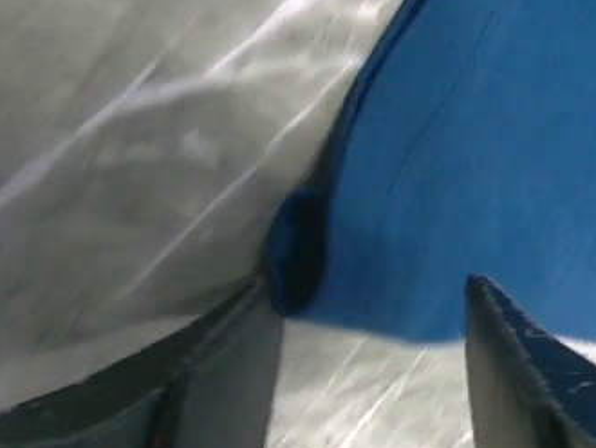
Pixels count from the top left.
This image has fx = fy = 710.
> Where's the t-shirt @ [297, 253] relative to the claw, left or right?
left
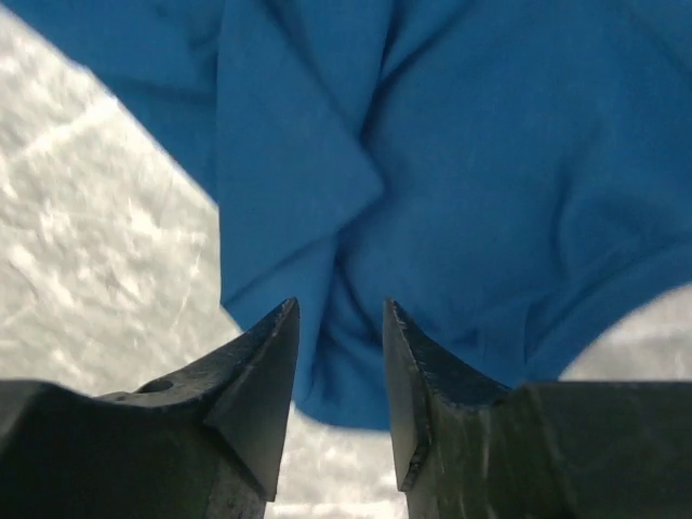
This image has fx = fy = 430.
> Where's the blue cloth @ [433, 195] relative to the claw, left or right?
right
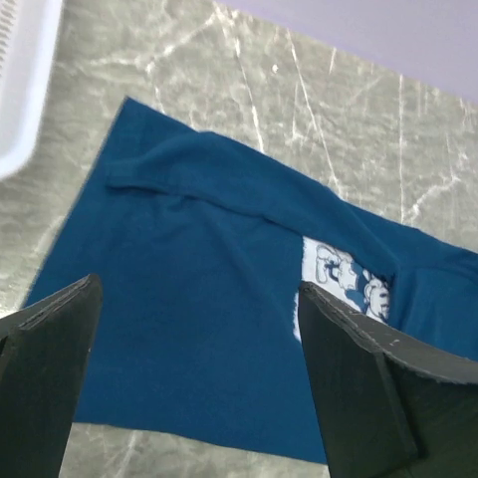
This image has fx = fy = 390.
> Where's the shirt @ [225, 259] relative to the claw, left or right?
right
